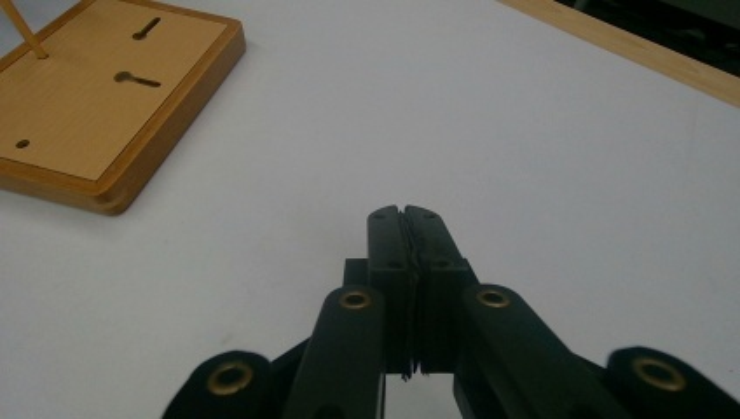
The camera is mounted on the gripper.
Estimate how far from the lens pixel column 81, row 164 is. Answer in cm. Approx. 20.5 cm.
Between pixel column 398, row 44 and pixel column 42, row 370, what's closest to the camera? Pixel column 42, row 370.
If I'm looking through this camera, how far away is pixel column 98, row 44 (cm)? Approx. 26.4 cm.
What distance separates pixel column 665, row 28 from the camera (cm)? Approx. 169.3 cm.
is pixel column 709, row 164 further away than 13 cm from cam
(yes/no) Yes.
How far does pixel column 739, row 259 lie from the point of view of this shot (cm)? Approx. 23.3 cm.
